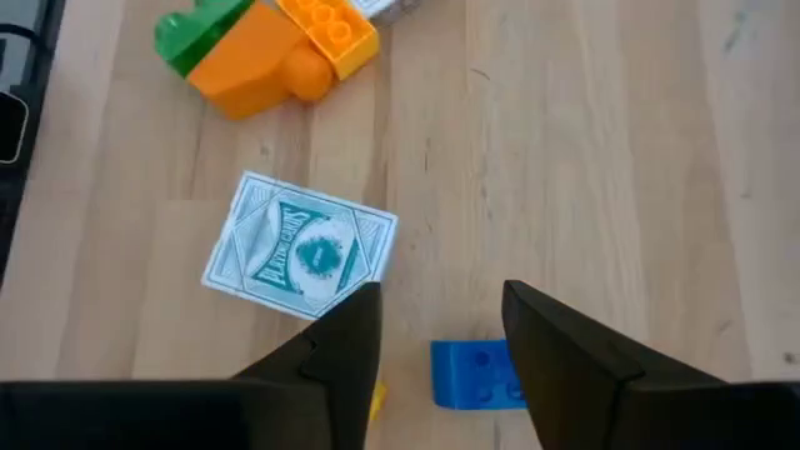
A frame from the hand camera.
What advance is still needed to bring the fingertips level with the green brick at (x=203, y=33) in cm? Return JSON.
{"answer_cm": 15.4}

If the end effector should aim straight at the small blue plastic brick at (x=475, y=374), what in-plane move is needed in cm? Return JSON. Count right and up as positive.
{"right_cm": 2.5, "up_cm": -7.7}

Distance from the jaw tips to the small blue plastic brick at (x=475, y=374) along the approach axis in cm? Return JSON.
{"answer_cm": 5.9}

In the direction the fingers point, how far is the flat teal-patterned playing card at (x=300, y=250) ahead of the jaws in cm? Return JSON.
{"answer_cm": 9.5}

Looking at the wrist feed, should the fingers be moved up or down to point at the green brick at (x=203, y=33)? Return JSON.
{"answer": "up"}

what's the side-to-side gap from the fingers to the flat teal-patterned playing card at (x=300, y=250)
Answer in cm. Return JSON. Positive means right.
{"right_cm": -6.3}

